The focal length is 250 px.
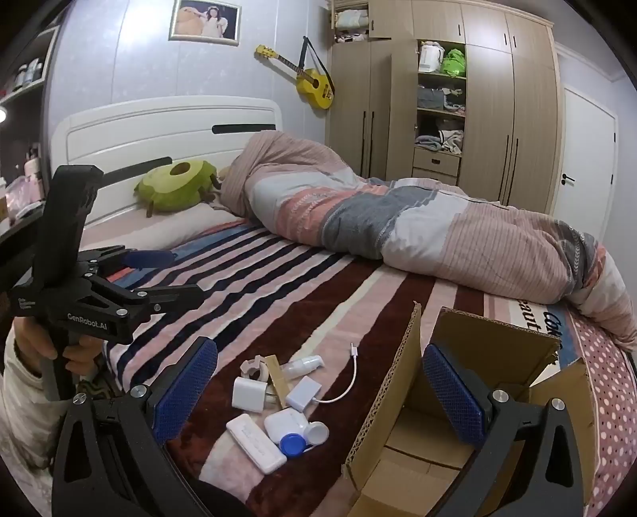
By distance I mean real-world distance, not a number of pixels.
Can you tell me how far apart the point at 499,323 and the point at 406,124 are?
75.74 inches

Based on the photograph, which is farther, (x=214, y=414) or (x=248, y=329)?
(x=248, y=329)

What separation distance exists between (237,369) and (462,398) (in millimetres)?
335

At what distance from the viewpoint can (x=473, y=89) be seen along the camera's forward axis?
1215mm

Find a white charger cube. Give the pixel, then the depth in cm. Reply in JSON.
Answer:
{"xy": [249, 394], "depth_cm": 27.8}

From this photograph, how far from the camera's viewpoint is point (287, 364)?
13.31 inches

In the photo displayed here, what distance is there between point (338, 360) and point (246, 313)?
20.2 cm

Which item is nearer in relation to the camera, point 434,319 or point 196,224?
point 434,319

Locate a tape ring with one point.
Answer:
(255, 368)

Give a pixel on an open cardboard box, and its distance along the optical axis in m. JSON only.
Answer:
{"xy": [458, 449], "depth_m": 0.208}

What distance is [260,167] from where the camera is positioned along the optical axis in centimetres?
87.6

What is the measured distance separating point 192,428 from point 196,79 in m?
1.533

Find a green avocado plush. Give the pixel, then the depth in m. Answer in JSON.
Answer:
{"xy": [175, 185], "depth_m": 0.741}

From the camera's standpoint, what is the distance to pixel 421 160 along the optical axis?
1.807 meters

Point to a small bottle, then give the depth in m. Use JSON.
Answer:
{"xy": [303, 365], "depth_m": 0.333}

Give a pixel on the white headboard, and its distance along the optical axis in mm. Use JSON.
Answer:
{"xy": [171, 127], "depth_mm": 891}

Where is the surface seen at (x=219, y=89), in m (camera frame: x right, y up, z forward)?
(-0.586, 1.088, 1.079)

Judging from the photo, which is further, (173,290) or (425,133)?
(425,133)

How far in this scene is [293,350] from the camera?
378 millimetres

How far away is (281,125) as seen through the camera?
1.528m

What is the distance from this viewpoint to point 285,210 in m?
0.712

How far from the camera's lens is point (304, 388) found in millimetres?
300

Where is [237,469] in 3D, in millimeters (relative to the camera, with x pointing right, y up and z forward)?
(-96, -235, 209)
